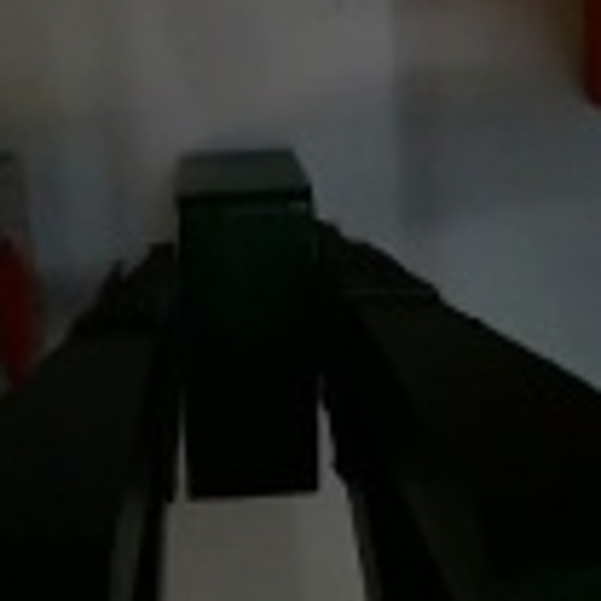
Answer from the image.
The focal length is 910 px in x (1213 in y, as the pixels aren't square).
Estimate how far from the lens pixel 418,193 is.
A. 0.742 m B. 0.368 m C. 0.182 m
C. 0.182 m
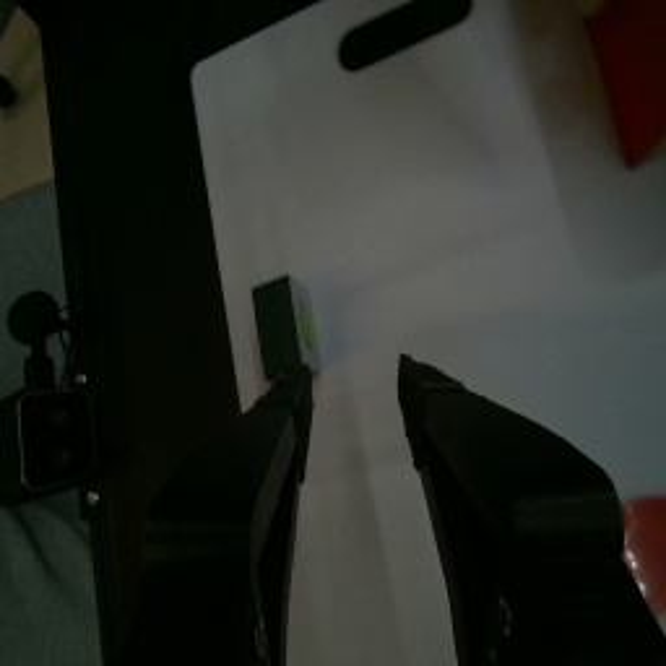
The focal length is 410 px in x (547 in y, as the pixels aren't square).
Estimate how far from the lens the white board @ 469,238 is.
A. 0.116 m B. 0.228 m
B. 0.228 m
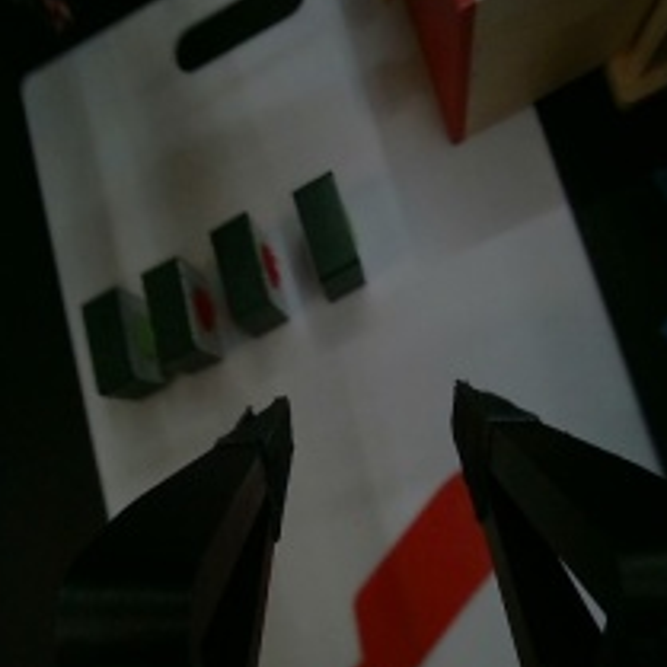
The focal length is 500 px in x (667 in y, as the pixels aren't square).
Estimate how far from the lens pixel 576,193 is.
A. 0.135 m B. 0.256 m C. 0.485 m
B. 0.256 m
